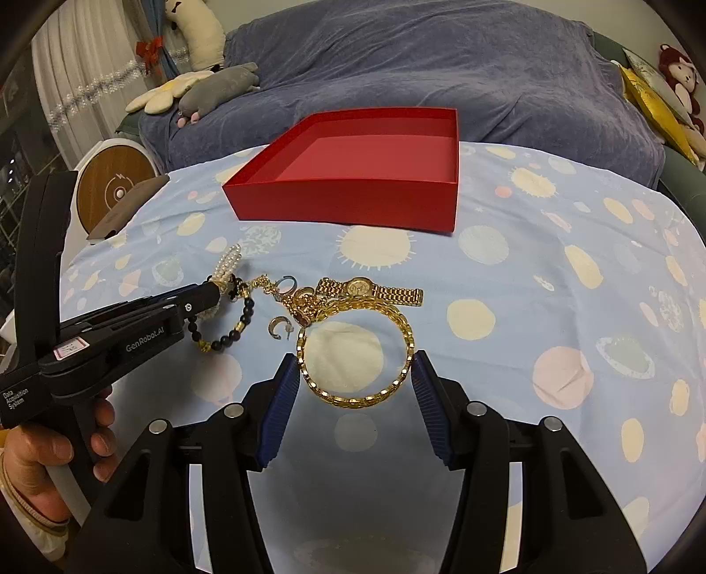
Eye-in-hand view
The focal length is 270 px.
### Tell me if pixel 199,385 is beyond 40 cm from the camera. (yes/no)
no

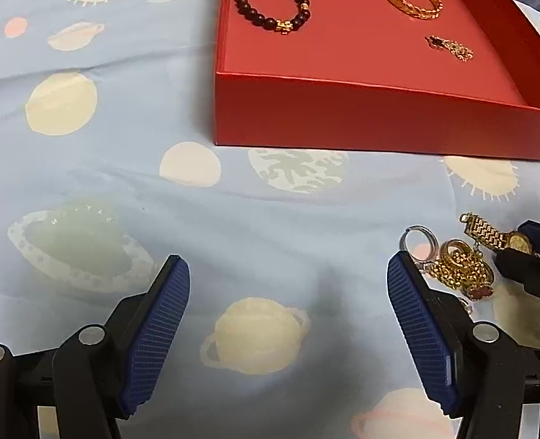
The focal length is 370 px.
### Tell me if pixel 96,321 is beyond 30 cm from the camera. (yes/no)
no

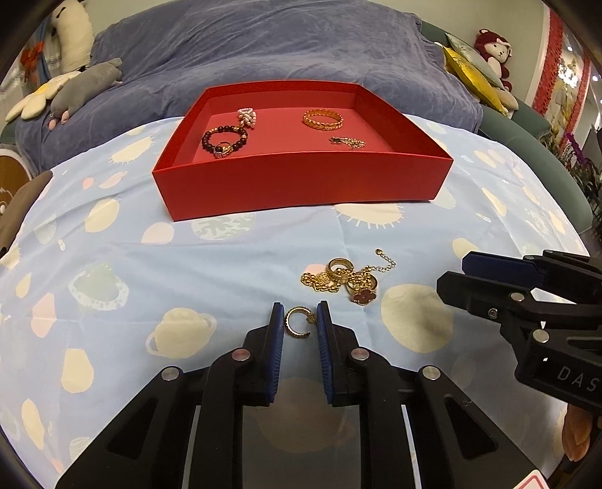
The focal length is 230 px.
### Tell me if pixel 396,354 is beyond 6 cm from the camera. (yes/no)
yes

